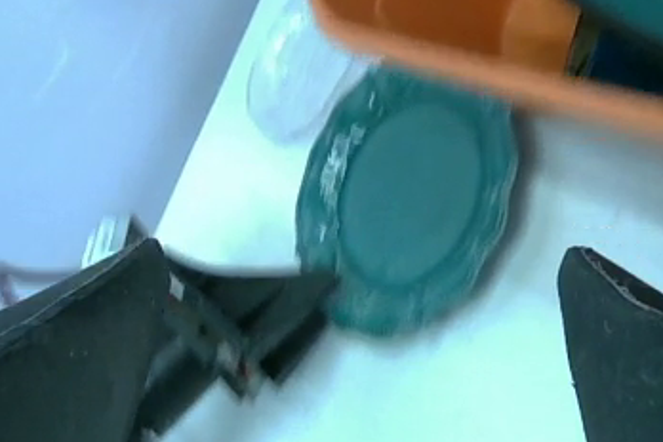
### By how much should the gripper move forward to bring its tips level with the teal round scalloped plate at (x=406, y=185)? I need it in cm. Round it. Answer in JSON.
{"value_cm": 24}

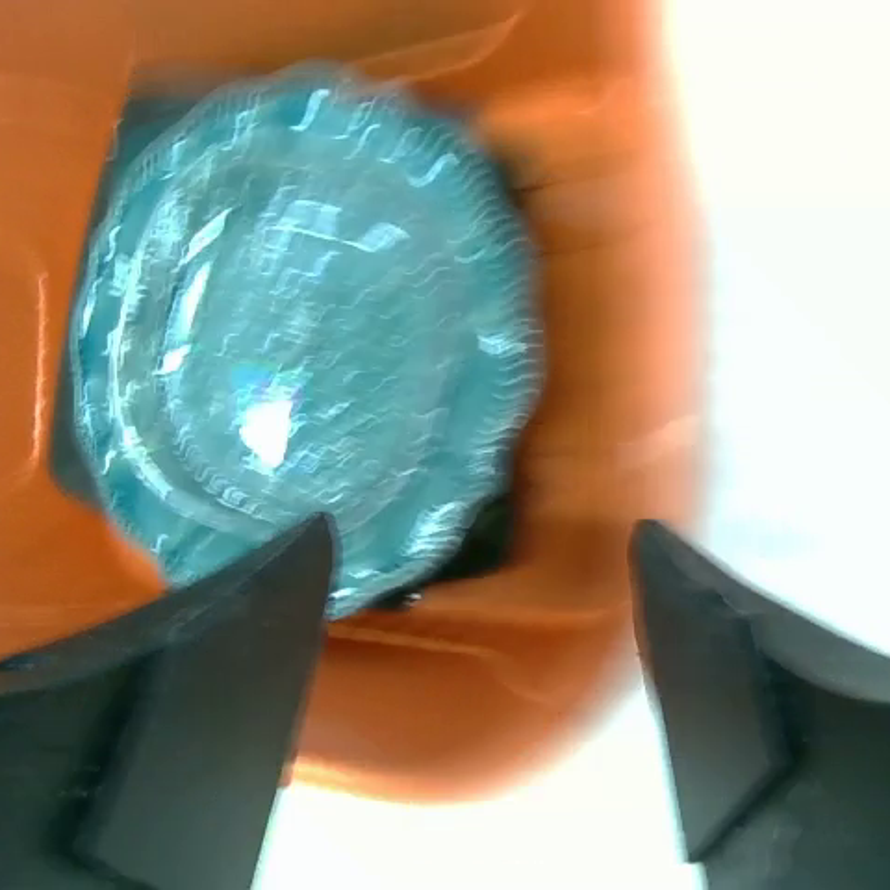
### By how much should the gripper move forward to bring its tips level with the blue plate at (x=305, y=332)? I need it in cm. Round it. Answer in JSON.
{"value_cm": 13}

